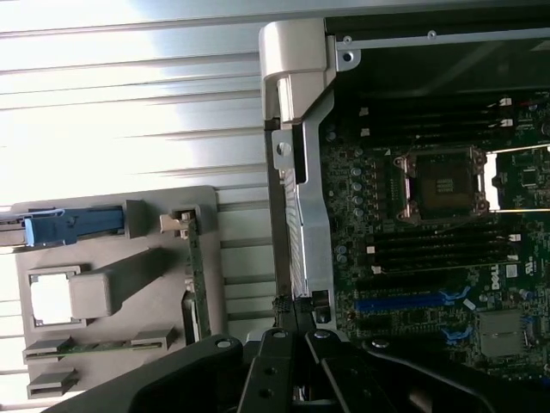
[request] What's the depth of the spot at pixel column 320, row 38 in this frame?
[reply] 192 millimetres
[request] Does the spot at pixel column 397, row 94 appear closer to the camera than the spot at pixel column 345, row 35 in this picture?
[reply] no
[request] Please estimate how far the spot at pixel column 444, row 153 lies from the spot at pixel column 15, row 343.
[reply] 503 millimetres
